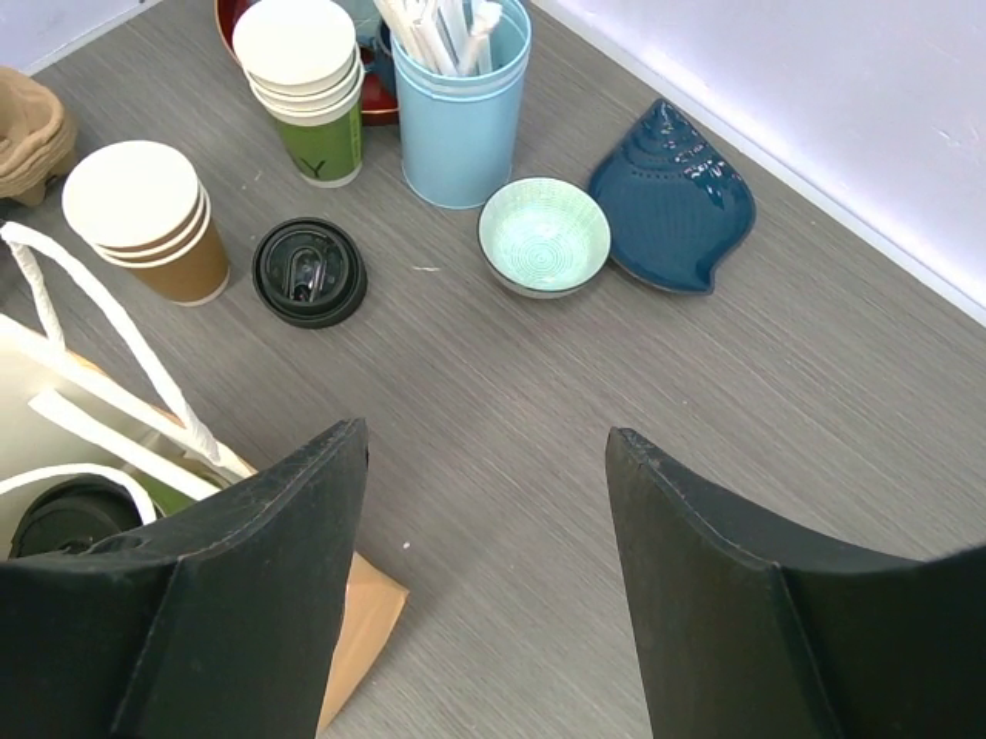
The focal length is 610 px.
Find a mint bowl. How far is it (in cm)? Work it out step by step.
Pixel: (543, 234)
Edges: (497, 191), (588, 281)
Size in pixels = √((588 - 497)² + (281 - 191)²) = 128 px
Real size ≈ 10.9 cm
Distance = focal length · real size / size in pixels = 610 · 10.9 / 128 = 51.9 cm
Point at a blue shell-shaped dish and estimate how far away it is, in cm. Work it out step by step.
Pixel: (674, 202)
Edges: (609, 153), (727, 257)
Size in pixels = √((727 - 609)² + (257 - 153)²) = 157 px
Real size ≈ 14.6 cm
Distance = focal length · real size / size in pixels = 610 · 14.6 / 157 = 56.7 cm
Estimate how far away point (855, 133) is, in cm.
56.8
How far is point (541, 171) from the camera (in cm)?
59.1
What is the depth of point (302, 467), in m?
0.109
